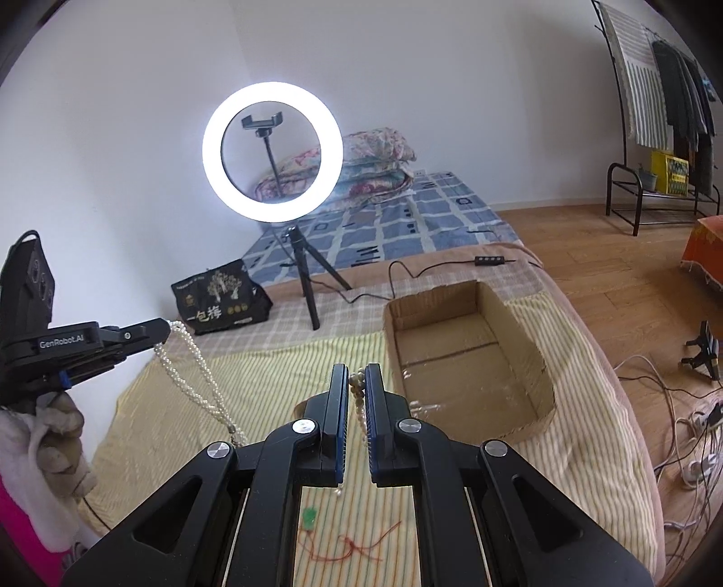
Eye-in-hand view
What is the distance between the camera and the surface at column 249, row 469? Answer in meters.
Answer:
about 0.063 m
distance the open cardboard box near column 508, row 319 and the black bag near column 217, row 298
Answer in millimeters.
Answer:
about 588 mm
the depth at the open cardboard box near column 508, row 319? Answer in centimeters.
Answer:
about 34.0 cm
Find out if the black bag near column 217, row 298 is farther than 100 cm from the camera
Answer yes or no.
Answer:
no
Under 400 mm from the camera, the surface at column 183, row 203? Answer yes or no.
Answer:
no
